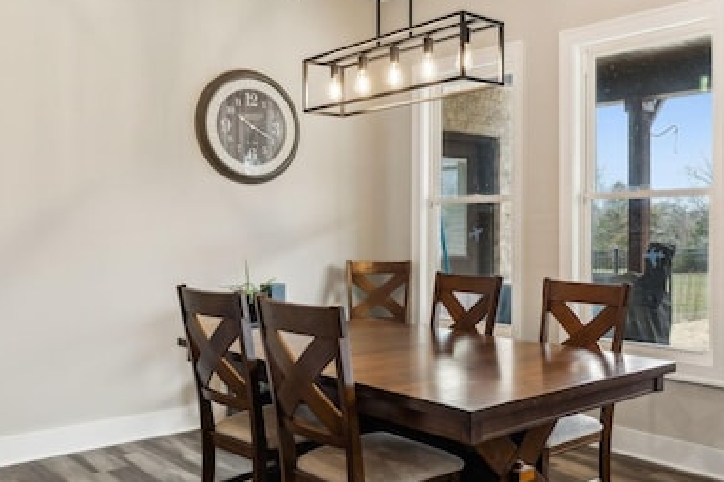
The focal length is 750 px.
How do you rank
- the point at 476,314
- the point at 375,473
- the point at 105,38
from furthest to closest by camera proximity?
the point at 105,38, the point at 476,314, the point at 375,473

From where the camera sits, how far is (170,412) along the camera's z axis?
4.62 m

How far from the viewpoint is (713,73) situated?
11.4 ft

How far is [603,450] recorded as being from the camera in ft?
9.41

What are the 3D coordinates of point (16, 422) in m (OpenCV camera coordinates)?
(-1.76, 0.93, 4.15)

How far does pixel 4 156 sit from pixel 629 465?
140 inches

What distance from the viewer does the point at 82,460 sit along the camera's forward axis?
13.6 ft

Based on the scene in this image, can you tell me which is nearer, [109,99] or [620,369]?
[620,369]

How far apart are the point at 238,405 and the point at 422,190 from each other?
2.77m

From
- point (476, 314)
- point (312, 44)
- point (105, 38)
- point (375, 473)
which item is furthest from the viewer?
point (312, 44)

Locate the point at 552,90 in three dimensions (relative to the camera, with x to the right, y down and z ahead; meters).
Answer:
(1.11, -0.88, 4.24)

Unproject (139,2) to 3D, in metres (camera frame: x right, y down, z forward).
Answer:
(-1.27, -1.38, 4.51)

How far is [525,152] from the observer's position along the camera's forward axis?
14.4 ft

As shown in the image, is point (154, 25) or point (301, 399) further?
point (154, 25)

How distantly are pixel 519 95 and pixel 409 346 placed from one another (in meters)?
2.08

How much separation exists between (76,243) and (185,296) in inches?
65.8

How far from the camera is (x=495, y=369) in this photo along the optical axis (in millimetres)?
2490

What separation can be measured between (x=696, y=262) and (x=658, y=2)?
136 cm

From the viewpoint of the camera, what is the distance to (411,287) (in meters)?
5.24

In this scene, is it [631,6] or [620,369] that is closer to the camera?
[620,369]

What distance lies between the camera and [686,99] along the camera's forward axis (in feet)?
12.0

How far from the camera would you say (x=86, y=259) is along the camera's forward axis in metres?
4.33

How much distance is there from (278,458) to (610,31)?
276 centimetres
